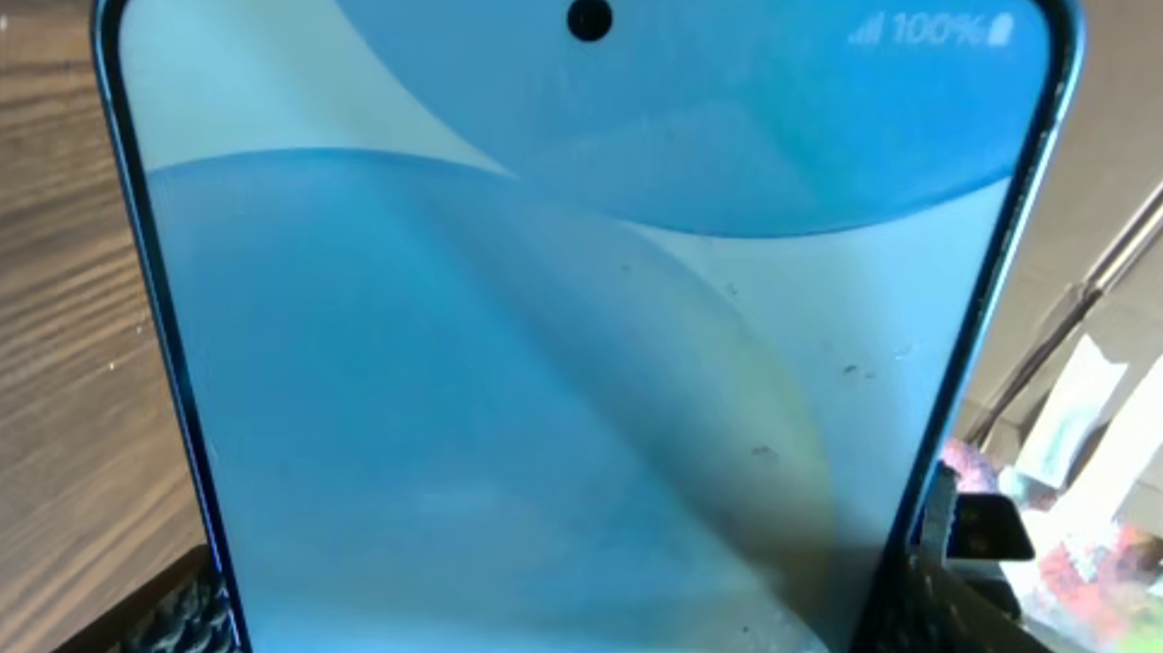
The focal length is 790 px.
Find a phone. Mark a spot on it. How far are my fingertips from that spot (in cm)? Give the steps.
Where the fingertips would meet: pixel (514, 589), depth ≈ 9.5 cm
Phone: pixel (581, 189), depth ≈ 6.3 cm
Ahead = object depth - fingertip depth = 6.3 - 9.5 = -3.2 cm
Right of the fingertips ≈ 0.6 cm
Down from the fingertips ≈ -4.4 cm
Straight-line distance = √(ahead² + right² + down²) = √((-3.2)² + 0.6² + (-4.4)²) = 5.5 cm
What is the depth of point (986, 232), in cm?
6.5
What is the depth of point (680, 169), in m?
0.06
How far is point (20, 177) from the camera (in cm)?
12.1
